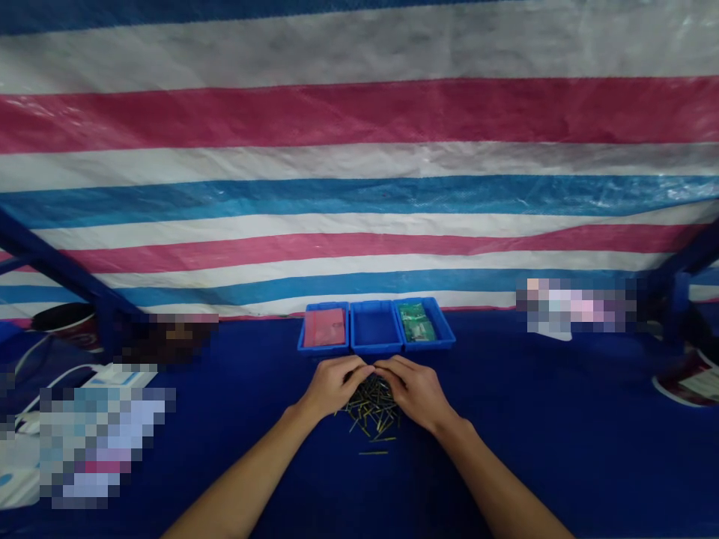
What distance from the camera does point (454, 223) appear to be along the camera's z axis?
0.399m

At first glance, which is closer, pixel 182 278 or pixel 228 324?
pixel 182 278

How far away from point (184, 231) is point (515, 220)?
57.6 centimetres

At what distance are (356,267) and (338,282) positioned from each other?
6.0 centimetres

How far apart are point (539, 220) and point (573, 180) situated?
8.2cm

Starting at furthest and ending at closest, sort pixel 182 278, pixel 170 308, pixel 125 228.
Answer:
1. pixel 170 308
2. pixel 182 278
3. pixel 125 228

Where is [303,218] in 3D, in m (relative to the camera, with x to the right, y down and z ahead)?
(-0.100, -0.123, 0.426)

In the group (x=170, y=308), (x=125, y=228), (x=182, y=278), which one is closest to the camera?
(x=125, y=228)

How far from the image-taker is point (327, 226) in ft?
1.429

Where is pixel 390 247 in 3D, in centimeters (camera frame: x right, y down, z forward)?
(6.4, -6.0, 47.6)

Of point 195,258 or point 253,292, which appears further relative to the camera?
point 253,292

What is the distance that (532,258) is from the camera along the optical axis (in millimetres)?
480

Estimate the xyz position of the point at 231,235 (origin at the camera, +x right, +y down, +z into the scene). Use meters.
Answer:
(-0.239, -0.084, 0.444)

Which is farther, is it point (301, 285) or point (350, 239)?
point (301, 285)

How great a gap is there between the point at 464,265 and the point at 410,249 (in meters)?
0.128

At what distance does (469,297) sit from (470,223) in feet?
0.844

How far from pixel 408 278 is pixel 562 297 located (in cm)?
29.4

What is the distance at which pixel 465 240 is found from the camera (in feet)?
1.397

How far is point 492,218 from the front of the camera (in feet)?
1.264

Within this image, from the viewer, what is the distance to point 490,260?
48.7 centimetres

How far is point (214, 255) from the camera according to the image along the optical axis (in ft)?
1.527

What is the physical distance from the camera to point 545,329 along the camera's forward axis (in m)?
0.452

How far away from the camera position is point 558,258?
47.0 centimetres
